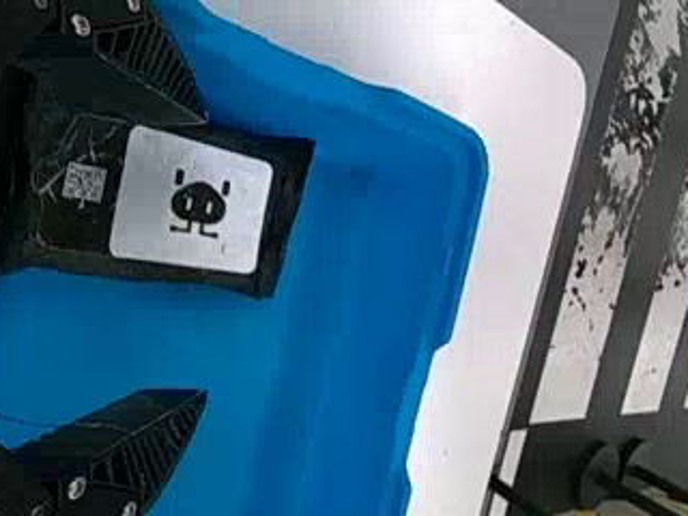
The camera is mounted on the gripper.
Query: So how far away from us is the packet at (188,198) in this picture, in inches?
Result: 8.7 in
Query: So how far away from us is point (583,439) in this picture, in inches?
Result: 79.3 in
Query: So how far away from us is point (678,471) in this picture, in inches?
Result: 105.0 in
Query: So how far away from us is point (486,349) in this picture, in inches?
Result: 15.4 in
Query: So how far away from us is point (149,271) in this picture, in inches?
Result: 8.7 in
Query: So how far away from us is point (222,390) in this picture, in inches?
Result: 11.1 in
